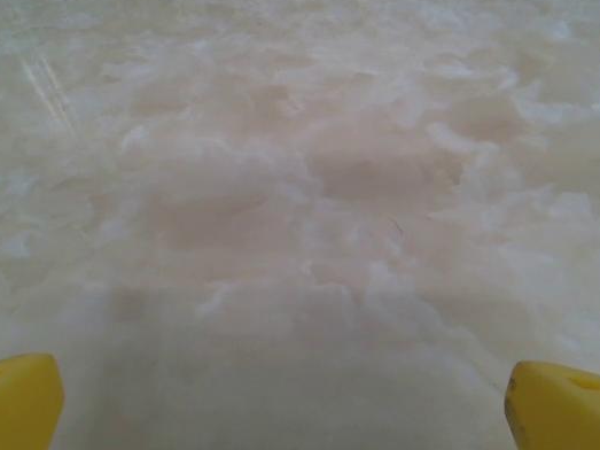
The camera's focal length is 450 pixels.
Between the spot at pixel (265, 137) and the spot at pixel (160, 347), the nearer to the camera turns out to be the spot at pixel (160, 347).
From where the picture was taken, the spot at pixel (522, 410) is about 9cm away.
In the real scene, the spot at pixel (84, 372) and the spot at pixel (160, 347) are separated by 3cm, point to point.
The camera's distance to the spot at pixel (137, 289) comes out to 17cm.
